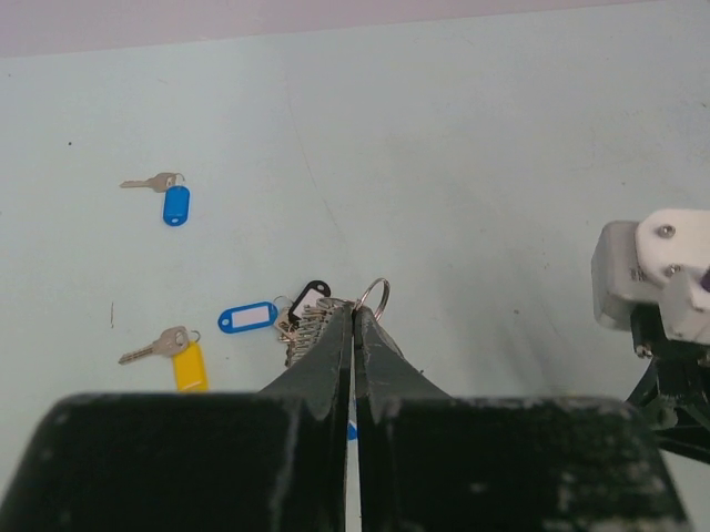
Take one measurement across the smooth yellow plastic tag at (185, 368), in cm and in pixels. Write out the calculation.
Actual size ≈ 2.1 cm
Opposite edges: (174, 370), (203, 365)
Apparent size = √((203 - 174)² + (370 - 365)²) = 29 px
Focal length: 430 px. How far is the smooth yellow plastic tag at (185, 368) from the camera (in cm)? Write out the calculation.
Distance from the camera = focal length · actual size / apparent size = 430 · 2.1 / 29 = 31.1 cm
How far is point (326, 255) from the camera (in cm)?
39.0
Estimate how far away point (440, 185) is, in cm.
44.1
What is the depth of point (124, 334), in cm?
34.3
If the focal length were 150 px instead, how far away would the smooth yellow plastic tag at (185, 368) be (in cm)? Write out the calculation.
Distance from the camera = focal length · actual size / apparent size = 150 · 2.1 / 29 = 10.9 cm
